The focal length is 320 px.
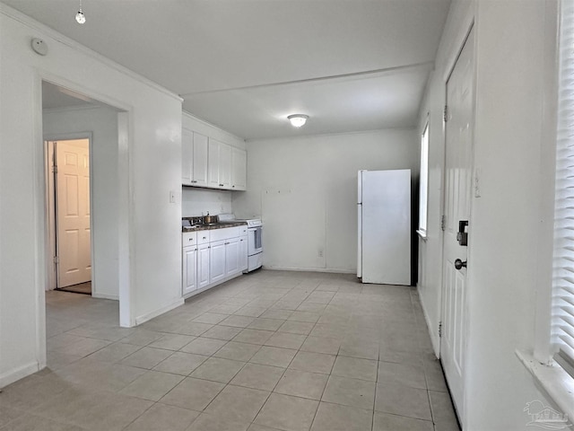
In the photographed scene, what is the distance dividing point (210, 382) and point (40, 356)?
50.5 inches

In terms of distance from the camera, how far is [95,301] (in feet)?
13.1

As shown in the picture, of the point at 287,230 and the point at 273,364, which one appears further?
the point at 287,230

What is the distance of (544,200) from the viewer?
83 cm

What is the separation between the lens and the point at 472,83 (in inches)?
62.1

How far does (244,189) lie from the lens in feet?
20.0

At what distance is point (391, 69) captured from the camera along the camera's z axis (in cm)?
302

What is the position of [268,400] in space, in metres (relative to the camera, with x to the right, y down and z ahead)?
(-0.11, 1.12, 1.92)

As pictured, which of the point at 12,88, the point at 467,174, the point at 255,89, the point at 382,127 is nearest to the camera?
the point at 467,174

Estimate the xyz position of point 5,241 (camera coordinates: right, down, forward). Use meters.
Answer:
(-1.86, 0.17, 2.09)

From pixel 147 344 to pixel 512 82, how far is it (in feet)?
9.87

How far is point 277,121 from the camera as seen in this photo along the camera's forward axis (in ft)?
15.8

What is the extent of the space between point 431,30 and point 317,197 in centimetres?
363

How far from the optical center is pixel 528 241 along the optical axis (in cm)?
94

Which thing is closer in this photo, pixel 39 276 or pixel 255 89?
pixel 39 276

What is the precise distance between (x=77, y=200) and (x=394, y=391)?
492 centimetres

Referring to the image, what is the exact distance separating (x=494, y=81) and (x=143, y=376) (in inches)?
104

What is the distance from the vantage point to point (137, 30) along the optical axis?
7.73 ft

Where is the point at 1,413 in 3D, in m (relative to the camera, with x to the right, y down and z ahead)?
(-1.63, 1.13, 1.80)

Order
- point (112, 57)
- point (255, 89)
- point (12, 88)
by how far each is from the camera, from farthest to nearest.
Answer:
point (255, 89) > point (112, 57) > point (12, 88)

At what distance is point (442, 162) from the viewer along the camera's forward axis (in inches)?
93.9

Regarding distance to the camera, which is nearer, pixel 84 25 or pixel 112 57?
pixel 84 25

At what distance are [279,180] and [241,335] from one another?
3575 millimetres
